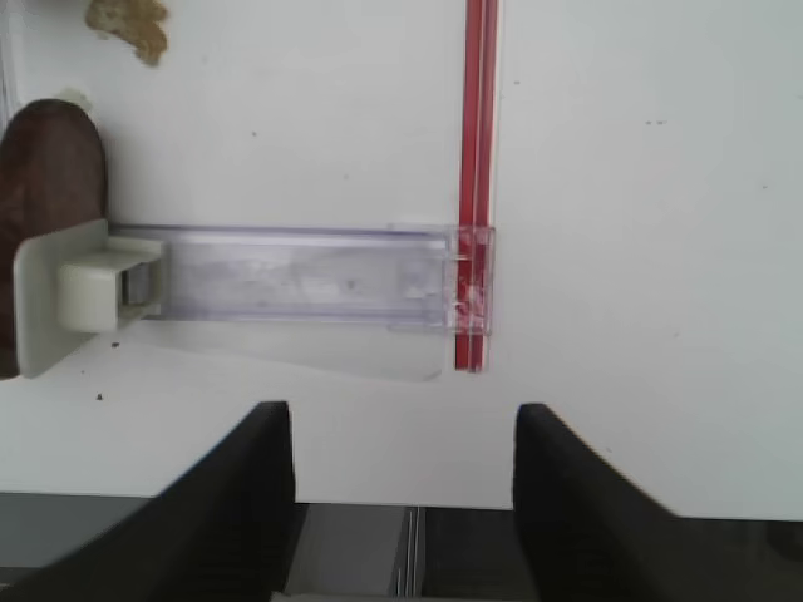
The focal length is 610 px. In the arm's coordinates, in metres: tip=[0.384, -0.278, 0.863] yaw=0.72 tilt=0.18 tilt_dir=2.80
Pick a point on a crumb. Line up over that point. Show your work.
Crumb: pixel (132, 19)
Spot straight below the gripper: (428, 312)
Gap right in the picture ≈ -0.097 m
Gap up in the picture ≈ 0.097 m
Picture right, in the arm's axes = (cos(yaw), sin(yaw)) = (cos(0.72), sin(0.72)) = (0.752, 0.659)
Picture up, in the arm's axes = (-sin(yaw), cos(yaw)) = (-0.659, 0.752)
Move = gap right · picture right + gap up · picture up = -0.097 · (0.752, 0.659) + 0.097 · (-0.659, 0.752) = (-0.137, 0.009) m
New position = tip + move = (0.384, -0.278) + (-0.137, 0.009) = (0.247, -0.269) m
Length of the move = √((-0.137)² + 0.009²) = 0.137 m
Lined up before the move (within 0.02 m)? 0.137 ≥ 0.02, so no
